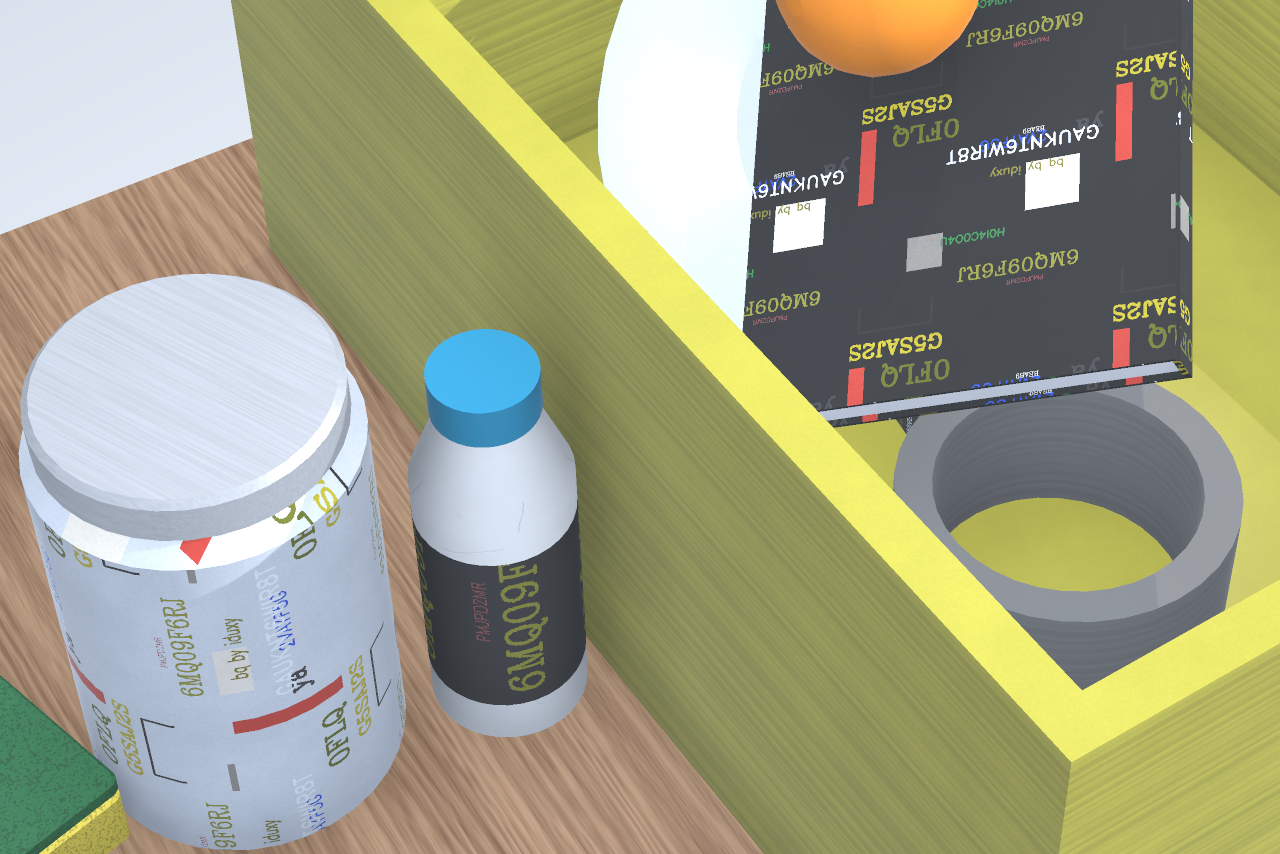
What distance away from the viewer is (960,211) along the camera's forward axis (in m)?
0.838

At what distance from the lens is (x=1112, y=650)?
82.3 centimetres

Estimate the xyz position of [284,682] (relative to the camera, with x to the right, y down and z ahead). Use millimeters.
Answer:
(-91, 66, 777)

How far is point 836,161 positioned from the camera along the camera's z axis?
2.836ft

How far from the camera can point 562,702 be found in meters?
0.853

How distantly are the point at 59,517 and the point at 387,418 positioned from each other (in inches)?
8.12

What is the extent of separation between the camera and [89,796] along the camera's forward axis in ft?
2.658

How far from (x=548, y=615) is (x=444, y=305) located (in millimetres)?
100

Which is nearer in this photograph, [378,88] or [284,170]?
[378,88]

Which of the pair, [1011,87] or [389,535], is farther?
[389,535]

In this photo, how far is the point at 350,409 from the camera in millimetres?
760

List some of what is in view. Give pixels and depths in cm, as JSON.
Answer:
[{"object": "jar", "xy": [216, 557], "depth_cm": 73.6}]

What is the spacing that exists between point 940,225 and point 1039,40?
61mm

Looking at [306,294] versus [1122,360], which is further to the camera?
[306,294]

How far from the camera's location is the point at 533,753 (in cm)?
85.1

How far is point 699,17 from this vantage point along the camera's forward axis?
0.943 m

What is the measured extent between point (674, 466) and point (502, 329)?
90 mm

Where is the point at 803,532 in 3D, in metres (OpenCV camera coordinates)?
(0.038, 0.025, 0.707)
